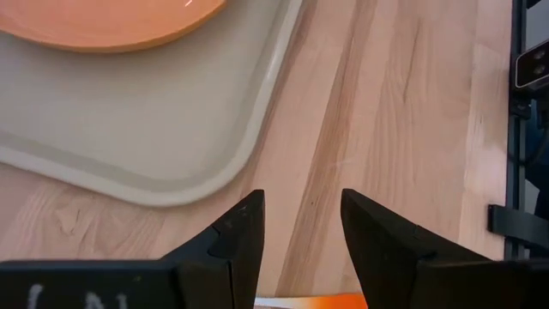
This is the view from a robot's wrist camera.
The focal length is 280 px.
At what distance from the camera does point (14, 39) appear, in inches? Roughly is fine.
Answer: 9 inches
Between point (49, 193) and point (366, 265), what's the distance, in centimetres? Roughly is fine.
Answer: 22 centimetres
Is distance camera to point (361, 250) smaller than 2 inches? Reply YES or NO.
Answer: NO
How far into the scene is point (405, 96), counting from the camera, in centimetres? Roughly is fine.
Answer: 27 centimetres
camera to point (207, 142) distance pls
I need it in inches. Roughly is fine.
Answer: 9 inches
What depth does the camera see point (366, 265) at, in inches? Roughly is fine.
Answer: 3 inches
